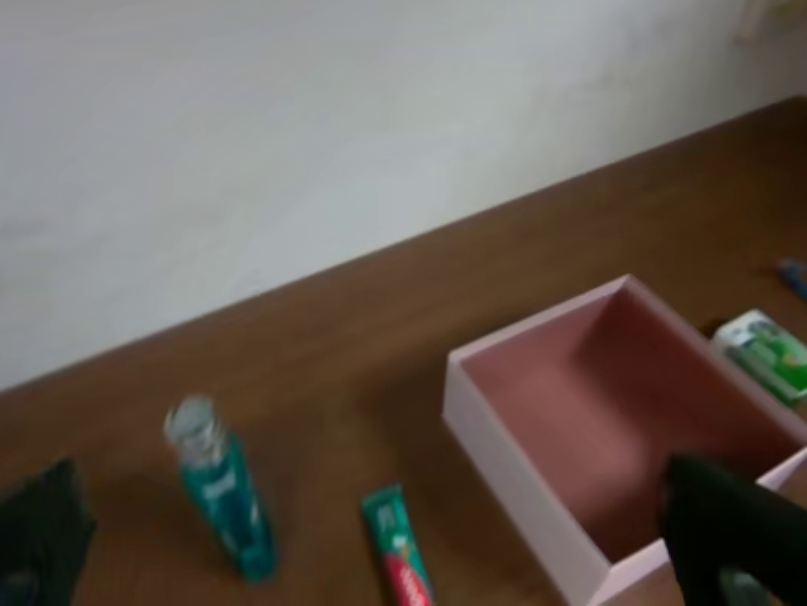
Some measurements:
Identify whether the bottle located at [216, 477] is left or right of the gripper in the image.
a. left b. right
a
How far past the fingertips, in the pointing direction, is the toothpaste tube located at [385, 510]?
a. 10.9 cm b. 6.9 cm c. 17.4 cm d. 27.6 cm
d
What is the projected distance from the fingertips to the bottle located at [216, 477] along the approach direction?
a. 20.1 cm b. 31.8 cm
a
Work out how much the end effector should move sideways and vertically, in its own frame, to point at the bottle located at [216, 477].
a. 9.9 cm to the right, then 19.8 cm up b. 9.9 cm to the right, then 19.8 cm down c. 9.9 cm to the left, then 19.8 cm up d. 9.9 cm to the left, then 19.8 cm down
d
